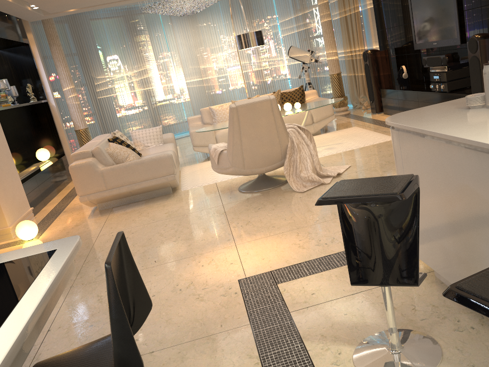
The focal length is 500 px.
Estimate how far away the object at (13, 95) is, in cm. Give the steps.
Edge pixels: (10, 87), (18, 103)
True size ~ 27.8 cm
Size in the image = sqrt((18 - 10)**2 + (103 - 87)**2) = 18 px
Depth = focal length * true size / size in the image = 500 * 27.8 / 18 = 772.2 cm
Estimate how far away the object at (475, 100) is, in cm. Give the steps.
Edge pixels: (465, 100), (485, 100)
True size ~ 9.8 cm
Size in the image = 485 - 465 = 20 px
Depth = focal length * true size / size in the image = 500 * 9.8 / 20 = 245.0 cm
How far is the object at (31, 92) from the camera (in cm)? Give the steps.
Edge pixels: (27, 83), (33, 101)
True size ~ 30.5 cm
Size in the image = sqrt((33 - 27)**2 + (101 - 83)**2) = 19 px
Depth = focal length * true size / size in the image = 500 * 30.5 / 19 = 802.6 cm
